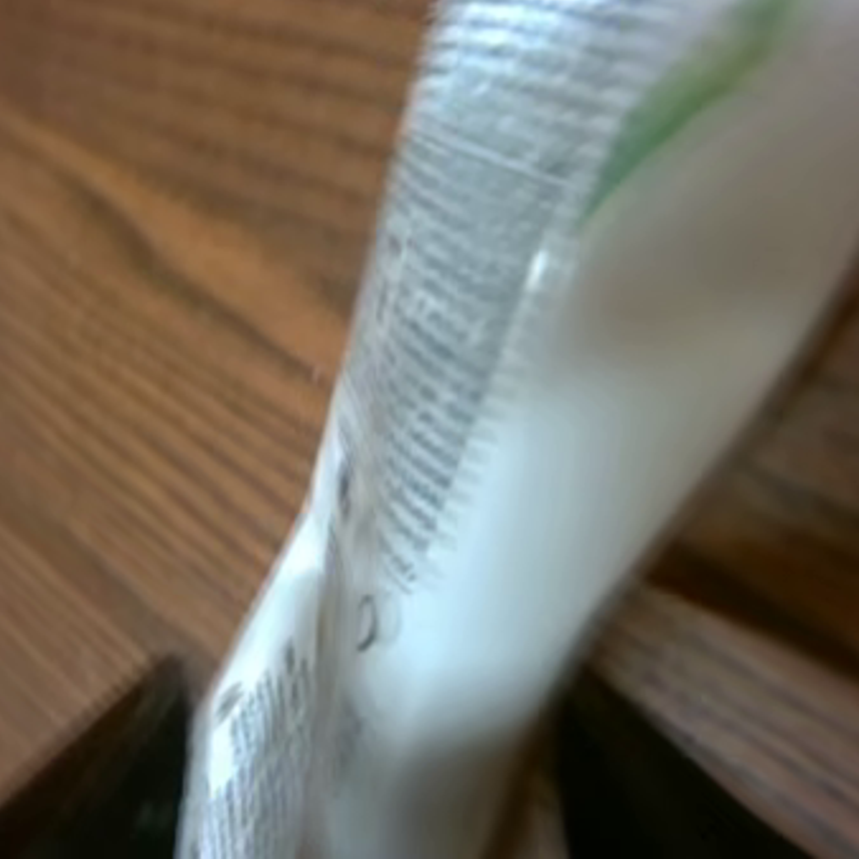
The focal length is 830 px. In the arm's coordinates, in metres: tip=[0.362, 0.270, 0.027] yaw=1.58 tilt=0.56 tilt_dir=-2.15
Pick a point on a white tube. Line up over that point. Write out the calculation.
White tube: pixel (677, 100)
Going straight down, the gripper lands at: (446, 626)
Offset right in the image ≈ 0.028 m
Offset up in the image ≈ 0.070 m
Image right, in the arm's axes = (cos(yaw), sin(yaw)) = (cos(1.58), sin(1.58)) = (-0.009, 1.000)
Image up, in the arm's axes = (-sin(yaw), cos(yaw)) = (-1.000, -0.009)
Move = offset right · image right + offset up · image up = 0.028 · (-0.009, 1.000) + 0.070 · (-1.000, -0.009) = (-0.070, 0.027) m
Target = tip + move = (0.362, 0.270) + (-0.070, 0.027) = (0.292, 0.297) m
Distance to move = √((-0.070)² + 0.027²) = 0.075 m
Lined up before moving (within 0.02 m)? 0.075 ≥ 0.02, so no
